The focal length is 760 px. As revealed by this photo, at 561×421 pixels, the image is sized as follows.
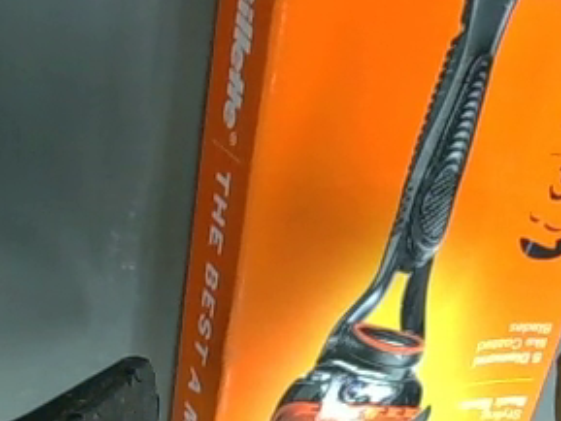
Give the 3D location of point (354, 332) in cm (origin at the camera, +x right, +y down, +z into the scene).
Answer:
(1.6, 2.7, 16.5)

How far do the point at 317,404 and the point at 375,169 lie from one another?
0.186 ft

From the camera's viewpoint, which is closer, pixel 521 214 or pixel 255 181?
pixel 255 181

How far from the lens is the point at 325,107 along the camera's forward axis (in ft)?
0.45

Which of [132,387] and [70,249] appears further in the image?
[70,249]

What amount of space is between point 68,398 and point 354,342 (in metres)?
0.07

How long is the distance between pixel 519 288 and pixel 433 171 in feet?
0.15

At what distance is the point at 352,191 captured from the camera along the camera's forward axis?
0.15m

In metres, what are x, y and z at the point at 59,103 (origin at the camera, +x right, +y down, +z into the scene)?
(-0.039, -0.019, 0.142)

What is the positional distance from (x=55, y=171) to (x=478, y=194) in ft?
0.29

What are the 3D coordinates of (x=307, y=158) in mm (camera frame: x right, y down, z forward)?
(5, -9, 141)

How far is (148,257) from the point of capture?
0.16 m

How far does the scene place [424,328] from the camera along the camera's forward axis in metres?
0.17

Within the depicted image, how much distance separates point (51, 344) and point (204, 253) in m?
0.04

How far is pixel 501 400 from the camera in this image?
0.20 m

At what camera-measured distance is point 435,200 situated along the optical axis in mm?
160

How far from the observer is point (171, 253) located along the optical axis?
0.539 feet

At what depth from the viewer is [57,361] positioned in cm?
16.3

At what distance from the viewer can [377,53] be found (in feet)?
0.45

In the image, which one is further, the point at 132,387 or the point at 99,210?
the point at 99,210
